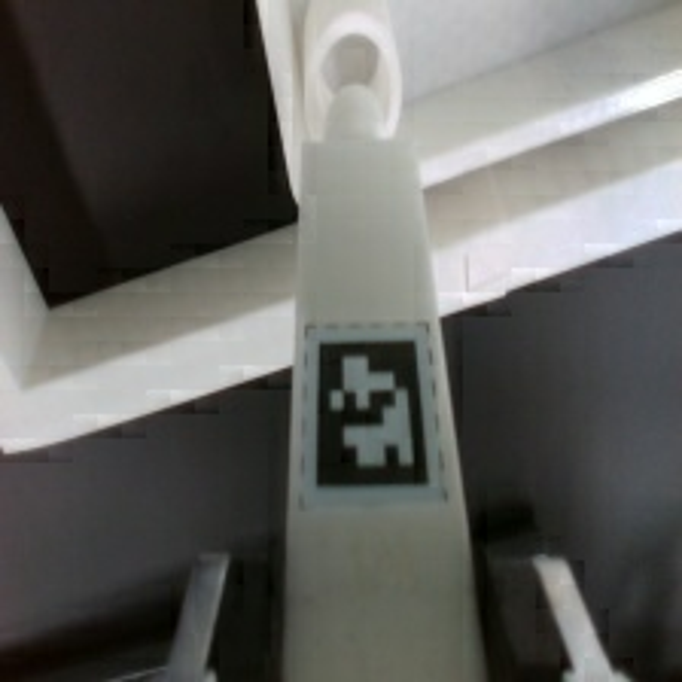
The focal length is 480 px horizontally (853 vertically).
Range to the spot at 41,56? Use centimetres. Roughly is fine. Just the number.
18
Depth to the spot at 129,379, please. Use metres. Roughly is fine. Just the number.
0.20
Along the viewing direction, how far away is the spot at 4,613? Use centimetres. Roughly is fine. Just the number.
31
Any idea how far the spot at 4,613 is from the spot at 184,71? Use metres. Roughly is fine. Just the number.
0.25
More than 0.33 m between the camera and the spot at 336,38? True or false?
false
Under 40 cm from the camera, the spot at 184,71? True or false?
true
